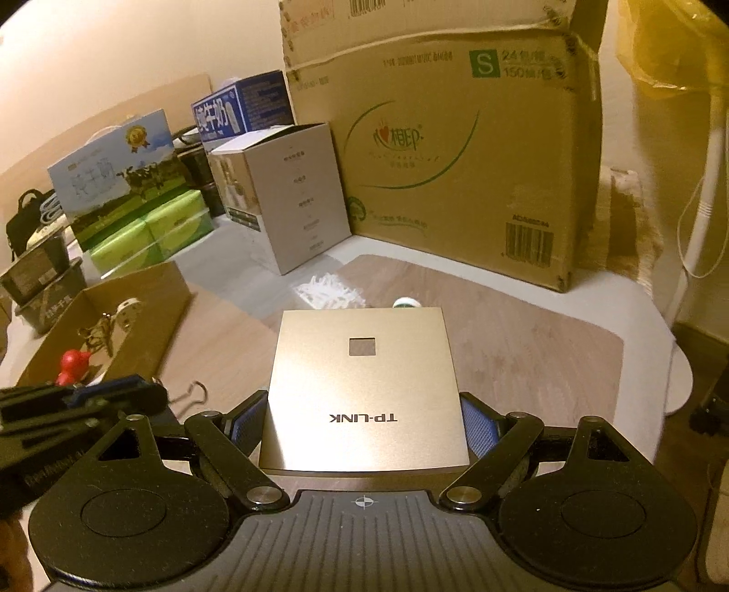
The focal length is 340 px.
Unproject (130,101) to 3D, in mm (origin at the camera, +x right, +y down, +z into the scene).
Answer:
(-1173, -1090, 1178)

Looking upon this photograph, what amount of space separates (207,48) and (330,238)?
1778mm

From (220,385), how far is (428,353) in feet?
0.817

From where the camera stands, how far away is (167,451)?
0.079 metres

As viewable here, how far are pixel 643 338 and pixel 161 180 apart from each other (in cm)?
82.9

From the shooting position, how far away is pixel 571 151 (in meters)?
0.237

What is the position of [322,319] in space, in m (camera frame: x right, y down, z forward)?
(-0.018, 0.002, 0.157)

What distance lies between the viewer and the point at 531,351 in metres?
0.282

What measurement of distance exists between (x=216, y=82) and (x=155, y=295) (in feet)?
5.731

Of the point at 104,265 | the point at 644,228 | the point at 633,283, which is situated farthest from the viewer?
the point at 104,265

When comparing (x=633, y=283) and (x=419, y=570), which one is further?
(x=633, y=283)

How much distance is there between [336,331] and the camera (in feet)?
0.499

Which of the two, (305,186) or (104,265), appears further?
(104,265)

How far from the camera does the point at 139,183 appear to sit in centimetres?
54.5

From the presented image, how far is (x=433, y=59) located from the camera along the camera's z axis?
0.263 meters

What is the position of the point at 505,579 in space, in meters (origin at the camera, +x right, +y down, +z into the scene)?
(0.021, 0.039, 0.036)

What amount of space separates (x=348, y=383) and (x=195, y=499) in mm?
86

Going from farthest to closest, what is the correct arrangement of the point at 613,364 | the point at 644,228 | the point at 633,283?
the point at 644,228 > the point at 633,283 > the point at 613,364

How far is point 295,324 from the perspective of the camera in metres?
0.156

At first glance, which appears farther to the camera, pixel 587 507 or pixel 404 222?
pixel 404 222

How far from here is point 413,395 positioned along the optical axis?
128 millimetres

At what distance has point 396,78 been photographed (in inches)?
11.95

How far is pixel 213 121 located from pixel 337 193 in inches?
11.97
